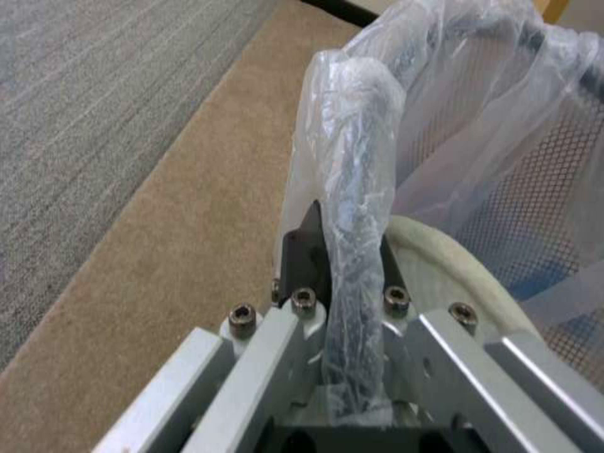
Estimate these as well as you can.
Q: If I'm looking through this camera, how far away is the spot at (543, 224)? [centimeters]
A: 20.1
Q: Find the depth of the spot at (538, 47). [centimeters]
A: 16.0
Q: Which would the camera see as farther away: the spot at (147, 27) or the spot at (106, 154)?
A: spot at (147, 27)
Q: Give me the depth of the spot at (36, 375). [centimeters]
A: 33.6
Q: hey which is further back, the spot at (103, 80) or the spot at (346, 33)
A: spot at (346, 33)
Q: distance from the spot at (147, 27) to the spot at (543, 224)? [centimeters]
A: 85.0
